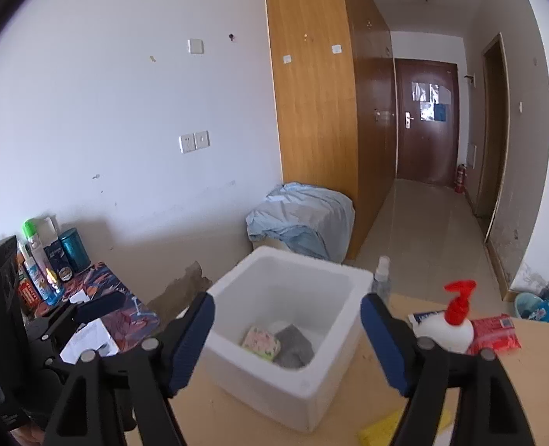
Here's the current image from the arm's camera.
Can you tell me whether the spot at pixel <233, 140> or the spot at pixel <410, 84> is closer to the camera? the spot at pixel <233, 140>
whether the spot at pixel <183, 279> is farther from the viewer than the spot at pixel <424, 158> nope
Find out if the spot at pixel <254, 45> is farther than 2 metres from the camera nope
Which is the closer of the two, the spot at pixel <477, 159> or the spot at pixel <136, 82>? the spot at pixel <136, 82>
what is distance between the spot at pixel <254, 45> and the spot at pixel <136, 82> around 0.9 metres
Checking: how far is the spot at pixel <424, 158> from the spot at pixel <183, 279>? around 3.7 metres
